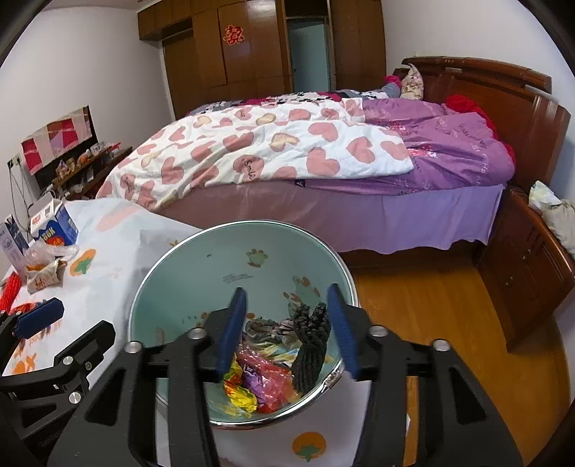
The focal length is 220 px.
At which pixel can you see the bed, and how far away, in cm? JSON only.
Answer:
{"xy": [287, 151], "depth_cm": 71.2}

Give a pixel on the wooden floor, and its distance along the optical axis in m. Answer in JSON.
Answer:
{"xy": [431, 323], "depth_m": 0.703}

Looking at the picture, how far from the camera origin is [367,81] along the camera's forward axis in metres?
2.418

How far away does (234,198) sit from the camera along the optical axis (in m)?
0.735

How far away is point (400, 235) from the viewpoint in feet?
2.517

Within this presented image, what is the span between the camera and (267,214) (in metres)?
0.760

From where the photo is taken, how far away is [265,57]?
2315mm

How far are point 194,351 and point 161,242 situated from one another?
0.270 meters

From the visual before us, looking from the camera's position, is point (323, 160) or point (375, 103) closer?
point (323, 160)

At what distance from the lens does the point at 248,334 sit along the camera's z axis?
13.23 inches

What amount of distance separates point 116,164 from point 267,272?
249.3cm

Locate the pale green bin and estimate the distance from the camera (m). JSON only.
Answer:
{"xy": [215, 266], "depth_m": 0.291}

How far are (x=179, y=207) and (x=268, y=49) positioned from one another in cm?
285.6

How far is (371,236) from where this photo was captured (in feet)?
2.569

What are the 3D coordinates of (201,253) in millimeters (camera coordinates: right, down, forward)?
(-107, 23, 271)

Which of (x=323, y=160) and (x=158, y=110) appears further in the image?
(x=158, y=110)

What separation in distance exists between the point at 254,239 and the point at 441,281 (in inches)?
38.51

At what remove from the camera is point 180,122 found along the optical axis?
1082 millimetres

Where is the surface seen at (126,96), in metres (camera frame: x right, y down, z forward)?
(-2.275, -2.011, 2.106)

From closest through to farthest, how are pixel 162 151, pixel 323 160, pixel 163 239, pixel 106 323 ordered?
pixel 106 323 < pixel 163 239 < pixel 323 160 < pixel 162 151
